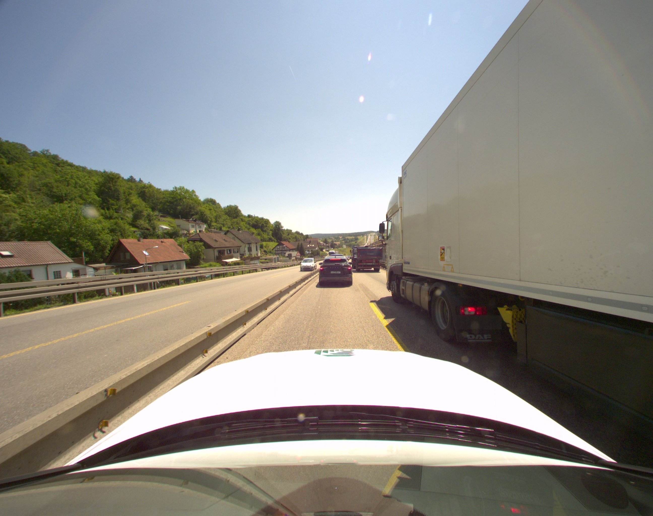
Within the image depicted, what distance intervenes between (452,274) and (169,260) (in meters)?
55.4

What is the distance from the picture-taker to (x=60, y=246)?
4047cm

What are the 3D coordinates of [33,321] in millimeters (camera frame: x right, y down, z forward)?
(-7642, 1651, 6270)

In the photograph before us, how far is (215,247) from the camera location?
5920 centimetres

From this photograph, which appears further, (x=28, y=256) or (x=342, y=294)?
(x=28, y=256)

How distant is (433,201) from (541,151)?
7.76 ft

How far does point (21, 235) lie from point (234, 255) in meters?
37.1

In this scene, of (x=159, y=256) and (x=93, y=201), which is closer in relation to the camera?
(x=159, y=256)

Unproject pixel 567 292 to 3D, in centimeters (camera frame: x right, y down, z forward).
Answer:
(196, 30, 202)

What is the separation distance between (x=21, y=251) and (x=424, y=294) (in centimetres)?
4866

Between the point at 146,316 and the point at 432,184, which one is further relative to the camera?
the point at 146,316

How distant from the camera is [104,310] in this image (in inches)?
294

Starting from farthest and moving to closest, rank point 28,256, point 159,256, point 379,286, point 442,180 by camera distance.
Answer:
point 159,256 → point 28,256 → point 379,286 → point 442,180

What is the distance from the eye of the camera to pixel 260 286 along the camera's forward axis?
13.6 meters

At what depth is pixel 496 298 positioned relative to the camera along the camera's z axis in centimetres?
367

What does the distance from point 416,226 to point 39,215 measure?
2366 inches

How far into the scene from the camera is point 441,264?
433cm

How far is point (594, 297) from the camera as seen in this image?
181 centimetres

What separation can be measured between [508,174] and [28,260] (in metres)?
48.4

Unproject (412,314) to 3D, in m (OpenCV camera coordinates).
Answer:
(2.17, 1.52, 6.50)

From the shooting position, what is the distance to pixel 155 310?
7.41 m

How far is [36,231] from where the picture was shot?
130 ft

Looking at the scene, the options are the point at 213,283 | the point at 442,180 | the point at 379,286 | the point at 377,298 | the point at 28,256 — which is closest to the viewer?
the point at 442,180
